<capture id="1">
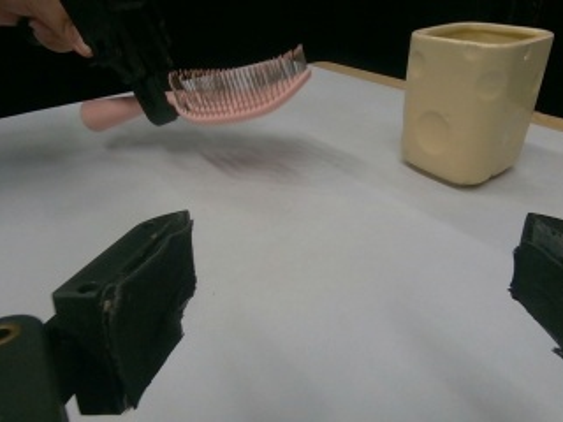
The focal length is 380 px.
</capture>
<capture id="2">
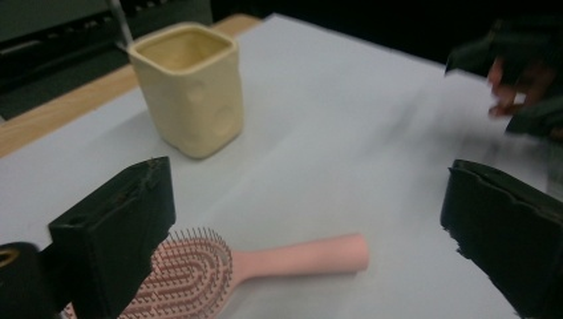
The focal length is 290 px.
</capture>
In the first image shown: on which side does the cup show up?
right
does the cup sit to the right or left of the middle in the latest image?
left
